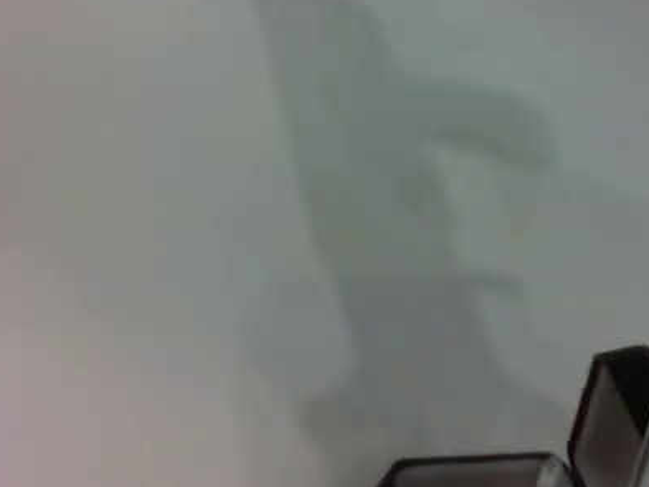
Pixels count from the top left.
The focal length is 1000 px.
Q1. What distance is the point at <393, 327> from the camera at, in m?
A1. 0.392 m.

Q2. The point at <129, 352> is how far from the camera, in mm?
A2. The camera is 342 mm from the point at <129, 352>.

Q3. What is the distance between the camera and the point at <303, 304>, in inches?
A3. Depth: 15.0 in.

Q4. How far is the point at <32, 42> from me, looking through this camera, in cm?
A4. About 41.0 cm from the camera.

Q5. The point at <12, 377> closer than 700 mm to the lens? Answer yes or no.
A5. Yes.

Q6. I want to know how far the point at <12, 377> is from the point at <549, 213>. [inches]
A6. Around 10.3 in, point to point.

